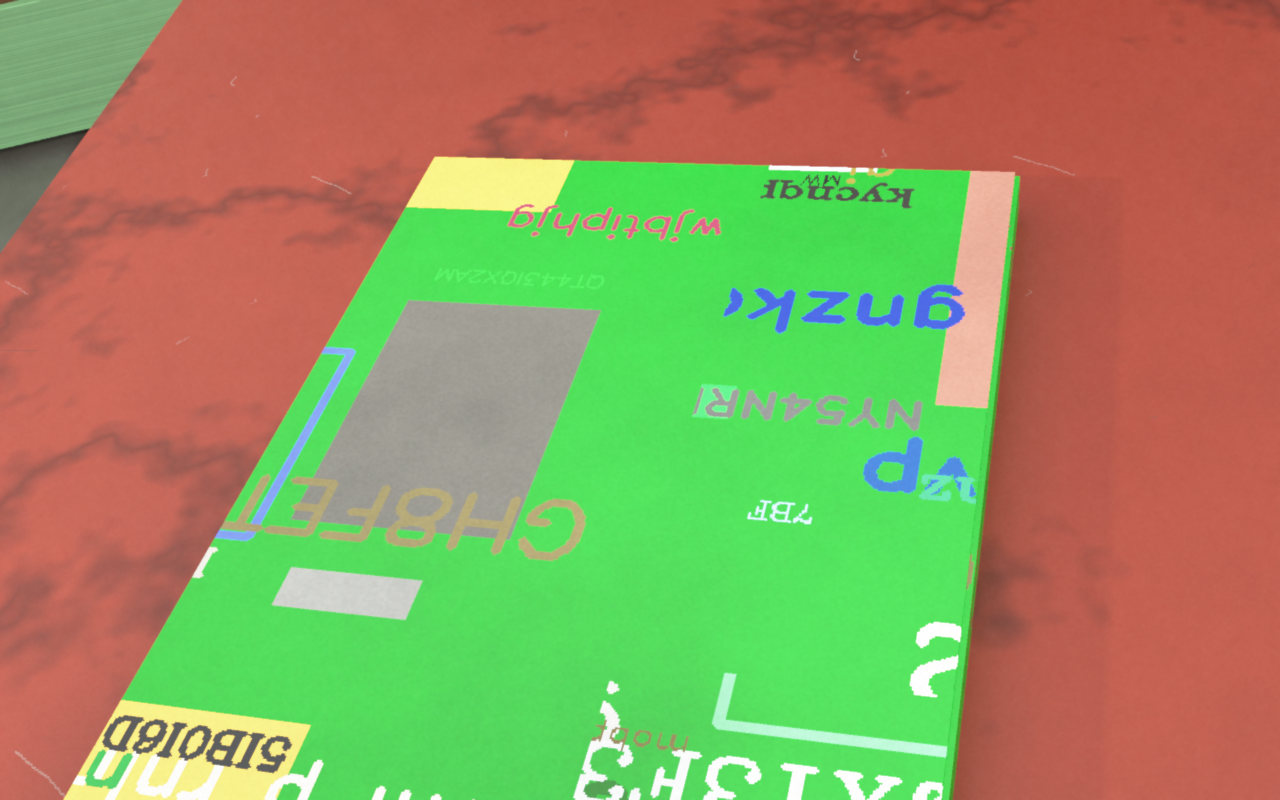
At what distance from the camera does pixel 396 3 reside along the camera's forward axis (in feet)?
1.43

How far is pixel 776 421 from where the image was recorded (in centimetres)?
27.7

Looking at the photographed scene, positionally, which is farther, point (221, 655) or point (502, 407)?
point (502, 407)

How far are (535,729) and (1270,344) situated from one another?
155 mm

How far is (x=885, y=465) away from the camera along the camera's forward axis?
0.27 meters

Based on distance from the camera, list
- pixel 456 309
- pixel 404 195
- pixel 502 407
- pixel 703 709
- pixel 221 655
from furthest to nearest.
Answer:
1. pixel 404 195
2. pixel 456 309
3. pixel 502 407
4. pixel 221 655
5. pixel 703 709

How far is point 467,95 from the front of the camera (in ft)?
1.29

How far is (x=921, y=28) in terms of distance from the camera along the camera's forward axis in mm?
388

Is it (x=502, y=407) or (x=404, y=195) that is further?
(x=404, y=195)

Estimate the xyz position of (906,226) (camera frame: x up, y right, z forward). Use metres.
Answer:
(0.035, 0.054, 0.313)

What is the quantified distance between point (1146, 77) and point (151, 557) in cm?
24.2

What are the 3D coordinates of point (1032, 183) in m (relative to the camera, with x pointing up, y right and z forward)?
(0.047, 0.084, 0.335)

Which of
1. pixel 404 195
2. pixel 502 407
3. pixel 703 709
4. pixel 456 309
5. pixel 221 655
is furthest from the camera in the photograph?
pixel 404 195

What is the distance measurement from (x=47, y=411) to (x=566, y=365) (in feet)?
0.37

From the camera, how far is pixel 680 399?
284mm

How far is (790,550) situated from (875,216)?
0.09 meters

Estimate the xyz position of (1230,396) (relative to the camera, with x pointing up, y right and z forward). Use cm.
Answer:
(0.1, 10.6, 28.0)

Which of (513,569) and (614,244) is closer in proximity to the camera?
(513,569)

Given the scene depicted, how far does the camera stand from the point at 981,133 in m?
0.35

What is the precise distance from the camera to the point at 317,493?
0.28 meters

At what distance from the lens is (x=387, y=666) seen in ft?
0.81

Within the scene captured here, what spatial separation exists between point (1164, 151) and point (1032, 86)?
39mm

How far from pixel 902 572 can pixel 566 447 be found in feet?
0.22
